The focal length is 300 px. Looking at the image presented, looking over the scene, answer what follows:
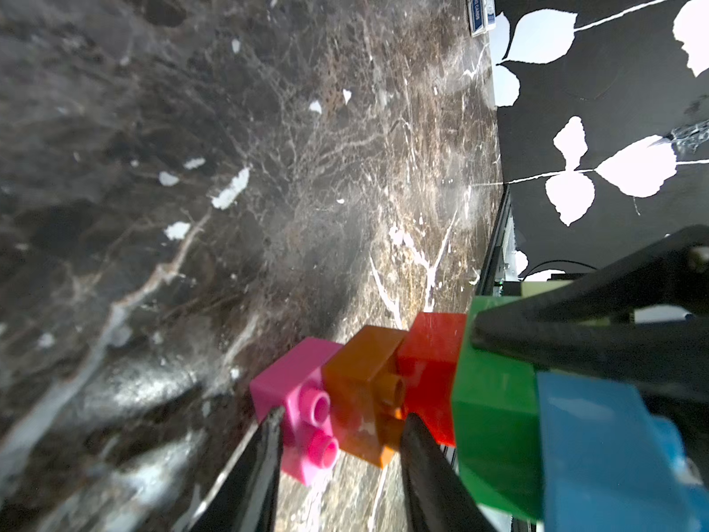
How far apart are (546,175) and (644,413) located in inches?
25.44

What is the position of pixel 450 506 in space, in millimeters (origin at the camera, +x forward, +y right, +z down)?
(64, 19, 46)

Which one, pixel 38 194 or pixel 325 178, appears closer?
pixel 38 194

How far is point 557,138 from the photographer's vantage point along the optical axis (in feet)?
1.85

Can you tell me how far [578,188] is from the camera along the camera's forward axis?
0.59 m

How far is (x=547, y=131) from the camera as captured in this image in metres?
0.57

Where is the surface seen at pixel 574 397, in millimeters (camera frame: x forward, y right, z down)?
(73, 50, 28)

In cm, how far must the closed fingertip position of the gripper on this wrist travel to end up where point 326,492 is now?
6.3

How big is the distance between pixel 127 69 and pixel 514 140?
663 mm

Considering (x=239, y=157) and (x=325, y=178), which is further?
(x=325, y=178)

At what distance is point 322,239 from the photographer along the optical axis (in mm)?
133

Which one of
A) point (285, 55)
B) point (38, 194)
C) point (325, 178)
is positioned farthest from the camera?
point (325, 178)

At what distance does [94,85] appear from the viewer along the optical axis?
0.207 ft

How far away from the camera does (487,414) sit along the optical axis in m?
0.07

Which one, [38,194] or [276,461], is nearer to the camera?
[38,194]

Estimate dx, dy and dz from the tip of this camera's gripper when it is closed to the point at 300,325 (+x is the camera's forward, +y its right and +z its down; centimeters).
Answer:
(2.5, -1.6, -2.6)

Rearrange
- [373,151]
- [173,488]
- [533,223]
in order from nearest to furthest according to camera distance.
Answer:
1. [173,488]
2. [373,151]
3. [533,223]

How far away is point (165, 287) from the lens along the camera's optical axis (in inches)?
3.02

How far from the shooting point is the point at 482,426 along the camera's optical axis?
76 mm

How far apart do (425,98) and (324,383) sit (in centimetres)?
22.4

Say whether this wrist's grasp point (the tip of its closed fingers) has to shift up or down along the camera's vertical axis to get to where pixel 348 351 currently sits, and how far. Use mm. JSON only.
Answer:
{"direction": "up", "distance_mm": 20}

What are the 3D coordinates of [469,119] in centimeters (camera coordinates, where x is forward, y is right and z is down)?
(36.8, 13.8, -16.6)

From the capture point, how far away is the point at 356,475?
15.7cm

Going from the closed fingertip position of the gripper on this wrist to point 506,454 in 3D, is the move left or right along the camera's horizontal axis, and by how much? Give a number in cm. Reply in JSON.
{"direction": "right", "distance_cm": 4.3}

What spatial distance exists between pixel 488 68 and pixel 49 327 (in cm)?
58.1

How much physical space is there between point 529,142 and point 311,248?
613 millimetres

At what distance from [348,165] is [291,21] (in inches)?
2.36
